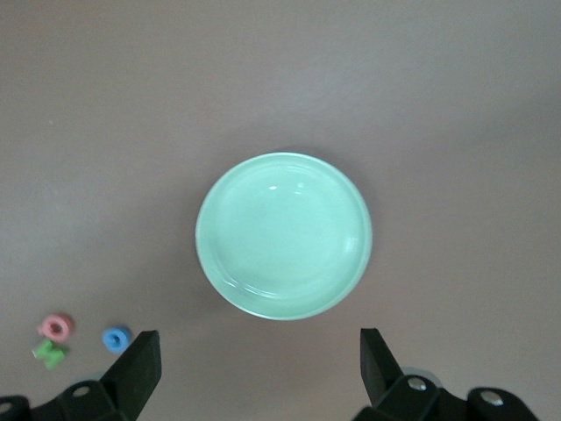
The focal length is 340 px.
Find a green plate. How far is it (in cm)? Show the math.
Location: (283, 234)
Opposite edges: (195, 236), (371, 236)
Span in pixels = 371 - 195 = 176 px
Real span ≈ 19.9 cm
Depth = focal length * real span / span in pixels = 340 * 19.9 / 176 = 38.4 cm
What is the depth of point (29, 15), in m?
0.36
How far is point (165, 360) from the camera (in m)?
0.44
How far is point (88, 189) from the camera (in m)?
0.40
